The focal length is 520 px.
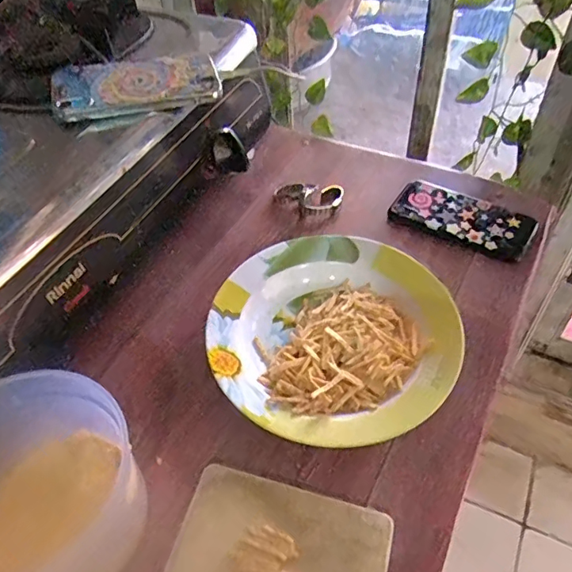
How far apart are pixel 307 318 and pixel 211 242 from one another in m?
0.138

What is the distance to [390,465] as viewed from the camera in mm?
411

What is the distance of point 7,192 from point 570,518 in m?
1.237

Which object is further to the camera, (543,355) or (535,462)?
(535,462)

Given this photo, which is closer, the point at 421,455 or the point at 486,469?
the point at 421,455

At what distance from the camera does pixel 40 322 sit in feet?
1.316

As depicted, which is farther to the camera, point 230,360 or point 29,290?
point 230,360

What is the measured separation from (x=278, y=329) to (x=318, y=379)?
0.265 ft

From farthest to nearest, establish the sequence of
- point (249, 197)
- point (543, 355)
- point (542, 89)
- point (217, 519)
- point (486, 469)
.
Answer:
point (486, 469)
point (543, 355)
point (542, 89)
point (249, 197)
point (217, 519)

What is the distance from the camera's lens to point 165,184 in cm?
50.2

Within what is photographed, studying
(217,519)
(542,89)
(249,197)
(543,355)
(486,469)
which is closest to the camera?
(217,519)

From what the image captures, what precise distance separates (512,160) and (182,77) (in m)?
0.464

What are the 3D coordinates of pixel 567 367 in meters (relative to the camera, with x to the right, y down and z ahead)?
(0.550, 0.159, 1.034)

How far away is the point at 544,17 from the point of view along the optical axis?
55.4cm

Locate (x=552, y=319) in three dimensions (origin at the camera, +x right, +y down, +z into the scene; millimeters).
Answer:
(504, 64, 999)

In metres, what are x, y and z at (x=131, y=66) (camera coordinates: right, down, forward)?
(-0.149, -0.212, 0.497)

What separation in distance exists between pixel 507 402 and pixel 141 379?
0.901 meters

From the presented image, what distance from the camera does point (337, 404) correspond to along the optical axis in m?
0.432

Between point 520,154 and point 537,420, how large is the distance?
0.640m

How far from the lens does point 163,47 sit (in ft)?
1.941

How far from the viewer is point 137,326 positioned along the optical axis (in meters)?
0.461

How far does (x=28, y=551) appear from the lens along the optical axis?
1.187 feet

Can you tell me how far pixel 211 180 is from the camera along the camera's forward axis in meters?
0.556
